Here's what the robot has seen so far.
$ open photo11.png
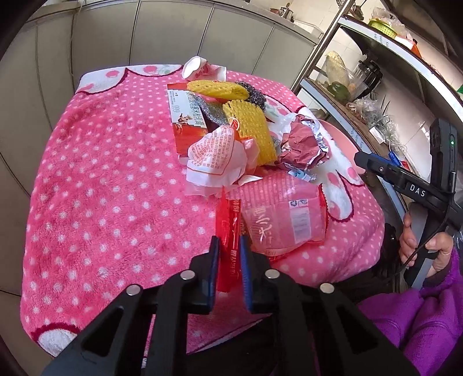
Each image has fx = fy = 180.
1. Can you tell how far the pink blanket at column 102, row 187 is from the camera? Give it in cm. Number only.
13.5
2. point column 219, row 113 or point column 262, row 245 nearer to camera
point column 262, row 245
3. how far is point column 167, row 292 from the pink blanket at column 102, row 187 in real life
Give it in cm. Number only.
12.8
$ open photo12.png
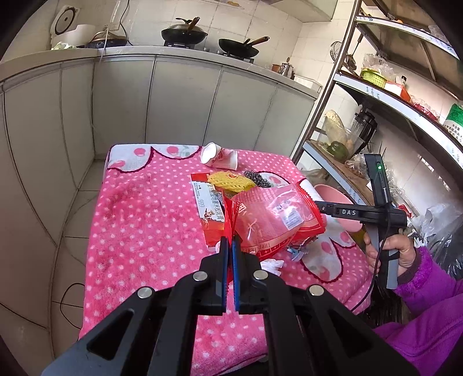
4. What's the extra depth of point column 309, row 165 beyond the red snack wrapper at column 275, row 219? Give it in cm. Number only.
113.4
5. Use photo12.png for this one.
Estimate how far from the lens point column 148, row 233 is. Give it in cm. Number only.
24.0
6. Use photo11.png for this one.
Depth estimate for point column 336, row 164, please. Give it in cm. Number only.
29.9
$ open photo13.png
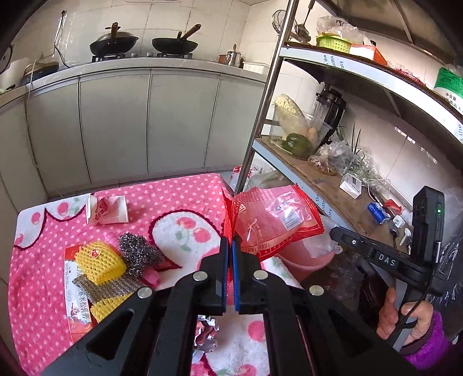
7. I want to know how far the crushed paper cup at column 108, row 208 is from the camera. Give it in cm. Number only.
26.3
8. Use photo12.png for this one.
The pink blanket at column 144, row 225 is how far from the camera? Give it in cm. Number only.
24.7
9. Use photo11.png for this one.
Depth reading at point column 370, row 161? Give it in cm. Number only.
15.3
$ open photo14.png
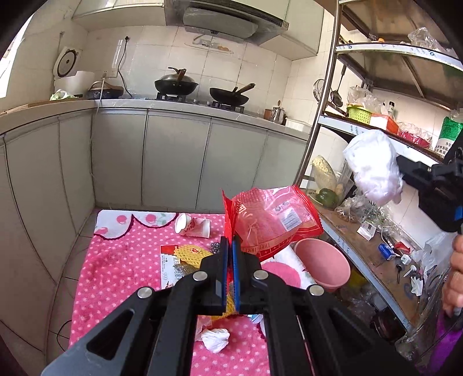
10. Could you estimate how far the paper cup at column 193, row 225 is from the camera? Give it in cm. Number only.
43.5
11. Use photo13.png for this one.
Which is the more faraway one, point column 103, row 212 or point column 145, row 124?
point column 145, row 124
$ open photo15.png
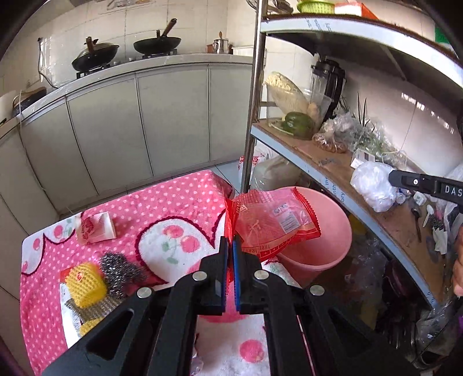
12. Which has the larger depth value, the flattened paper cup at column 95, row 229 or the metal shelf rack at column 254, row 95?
metal shelf rack
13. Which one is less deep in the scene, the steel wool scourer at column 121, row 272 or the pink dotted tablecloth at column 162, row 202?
steel wool scourer
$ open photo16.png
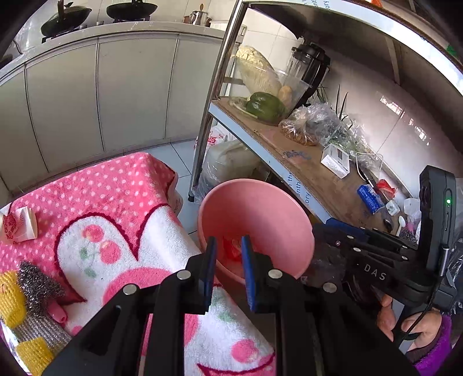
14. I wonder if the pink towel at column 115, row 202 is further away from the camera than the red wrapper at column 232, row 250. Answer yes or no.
No.
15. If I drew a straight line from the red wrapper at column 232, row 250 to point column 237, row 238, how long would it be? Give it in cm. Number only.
4.8
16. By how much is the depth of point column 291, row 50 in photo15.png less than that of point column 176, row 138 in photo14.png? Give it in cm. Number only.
32.7
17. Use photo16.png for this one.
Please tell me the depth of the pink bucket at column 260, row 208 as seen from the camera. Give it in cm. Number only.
41.8
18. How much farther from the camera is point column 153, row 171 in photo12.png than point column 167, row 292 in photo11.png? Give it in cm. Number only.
28.0
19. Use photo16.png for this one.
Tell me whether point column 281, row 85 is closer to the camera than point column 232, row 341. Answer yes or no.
No.
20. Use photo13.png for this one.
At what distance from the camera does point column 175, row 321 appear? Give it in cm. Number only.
4.9
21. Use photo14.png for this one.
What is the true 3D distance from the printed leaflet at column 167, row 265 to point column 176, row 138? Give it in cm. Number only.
88.3
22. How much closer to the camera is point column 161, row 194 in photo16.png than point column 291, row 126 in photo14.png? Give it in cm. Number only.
108.1
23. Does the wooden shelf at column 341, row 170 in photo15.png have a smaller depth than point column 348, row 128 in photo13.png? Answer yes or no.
Yes.
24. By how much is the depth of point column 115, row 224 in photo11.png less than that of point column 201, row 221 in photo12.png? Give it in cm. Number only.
13.6
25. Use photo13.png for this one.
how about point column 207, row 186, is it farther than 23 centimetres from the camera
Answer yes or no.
Yes.
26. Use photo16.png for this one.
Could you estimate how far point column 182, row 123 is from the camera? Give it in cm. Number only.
103.1
